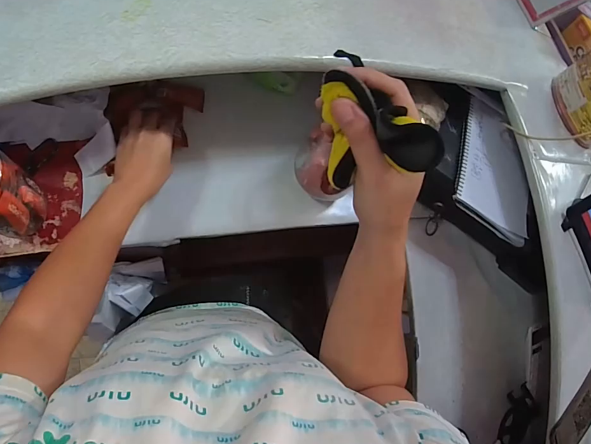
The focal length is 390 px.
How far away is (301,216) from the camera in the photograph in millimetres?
581

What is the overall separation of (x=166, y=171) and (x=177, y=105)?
14.6 cm

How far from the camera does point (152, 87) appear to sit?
547 mm

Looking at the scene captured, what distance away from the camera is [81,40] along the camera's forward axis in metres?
0.352

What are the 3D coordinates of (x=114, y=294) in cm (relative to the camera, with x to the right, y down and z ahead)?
(-30.9, 12.4, 61.6)

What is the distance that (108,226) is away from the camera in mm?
394

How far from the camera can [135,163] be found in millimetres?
449

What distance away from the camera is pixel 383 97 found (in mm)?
255

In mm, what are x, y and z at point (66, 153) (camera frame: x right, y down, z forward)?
(-337, -113, 514)

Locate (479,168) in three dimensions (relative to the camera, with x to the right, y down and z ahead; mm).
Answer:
(288, -86, 551)

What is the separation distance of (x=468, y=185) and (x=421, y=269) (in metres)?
0.159

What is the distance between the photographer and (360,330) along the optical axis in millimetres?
349

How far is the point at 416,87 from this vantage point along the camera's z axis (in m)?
0.525

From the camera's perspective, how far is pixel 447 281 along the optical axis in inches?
24.81
